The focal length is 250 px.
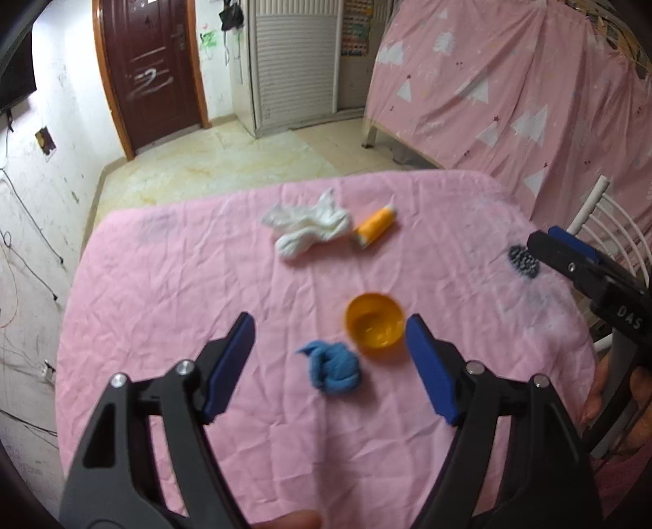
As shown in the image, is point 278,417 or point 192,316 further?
point 192,316

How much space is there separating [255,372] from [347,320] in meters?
0.072

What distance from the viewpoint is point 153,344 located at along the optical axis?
151 mm

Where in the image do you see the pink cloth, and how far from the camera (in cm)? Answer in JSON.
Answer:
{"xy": [163, 285], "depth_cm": 18.3}

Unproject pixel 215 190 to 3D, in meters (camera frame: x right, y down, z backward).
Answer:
(-0.717, -0.421, -1.429)

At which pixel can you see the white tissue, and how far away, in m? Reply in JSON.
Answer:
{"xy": [306, 228], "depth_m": 0.203}

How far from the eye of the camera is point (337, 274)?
204mm

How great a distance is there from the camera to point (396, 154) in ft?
5.561

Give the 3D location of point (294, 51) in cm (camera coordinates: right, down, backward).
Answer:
(-26.6, -154.3, -140.2)

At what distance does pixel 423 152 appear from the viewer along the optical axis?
1365 millimetres

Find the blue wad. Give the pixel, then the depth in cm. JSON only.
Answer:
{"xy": [336, 372], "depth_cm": 13.2}

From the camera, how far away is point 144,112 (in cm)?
150.1

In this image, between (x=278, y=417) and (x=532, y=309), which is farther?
(x=532, y=309)

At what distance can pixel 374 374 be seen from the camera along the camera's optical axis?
0.156 m

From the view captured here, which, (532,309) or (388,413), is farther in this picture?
(532,309)

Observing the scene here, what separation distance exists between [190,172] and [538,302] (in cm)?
194.6

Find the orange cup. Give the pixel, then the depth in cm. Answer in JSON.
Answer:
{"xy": [375, 326], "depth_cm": 17.4}

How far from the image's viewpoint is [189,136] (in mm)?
1902

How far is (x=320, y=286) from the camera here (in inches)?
7.74

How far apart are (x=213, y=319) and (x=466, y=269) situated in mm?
226

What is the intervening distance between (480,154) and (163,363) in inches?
56.87
